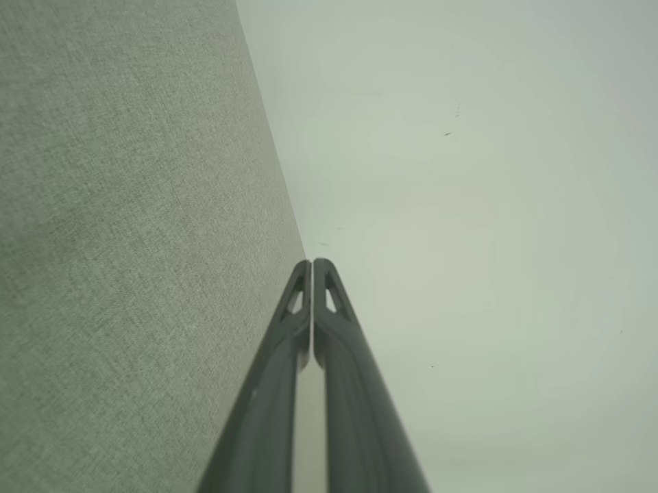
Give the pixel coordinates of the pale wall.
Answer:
[520, 239]

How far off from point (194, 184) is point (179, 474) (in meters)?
0.189

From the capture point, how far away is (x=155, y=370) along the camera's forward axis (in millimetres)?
177

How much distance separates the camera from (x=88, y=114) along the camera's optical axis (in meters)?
0.156

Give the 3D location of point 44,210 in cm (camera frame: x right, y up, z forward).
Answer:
(-11.9, 1.5, 13.0)

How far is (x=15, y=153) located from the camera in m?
0.121

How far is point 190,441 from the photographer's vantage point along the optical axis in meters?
0.195

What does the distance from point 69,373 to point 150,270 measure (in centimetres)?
6.6

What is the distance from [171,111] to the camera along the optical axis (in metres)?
0.222

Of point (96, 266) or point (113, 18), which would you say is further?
point (113, 18)

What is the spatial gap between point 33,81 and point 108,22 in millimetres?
74

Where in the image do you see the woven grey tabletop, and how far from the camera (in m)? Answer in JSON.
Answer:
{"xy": [40, 239], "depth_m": 0.127}

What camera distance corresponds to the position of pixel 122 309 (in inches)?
6.32

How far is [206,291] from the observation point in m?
0.232

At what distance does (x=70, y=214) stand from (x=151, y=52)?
0.437ft

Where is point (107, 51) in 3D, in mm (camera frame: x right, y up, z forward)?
(-121, 108, 174)

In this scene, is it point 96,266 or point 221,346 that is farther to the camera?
point 221,346

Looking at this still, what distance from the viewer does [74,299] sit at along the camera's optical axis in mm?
137

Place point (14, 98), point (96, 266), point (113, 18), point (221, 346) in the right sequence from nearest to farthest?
point (14, 98), point (96, 266), point (113, 18), point (221, 346)
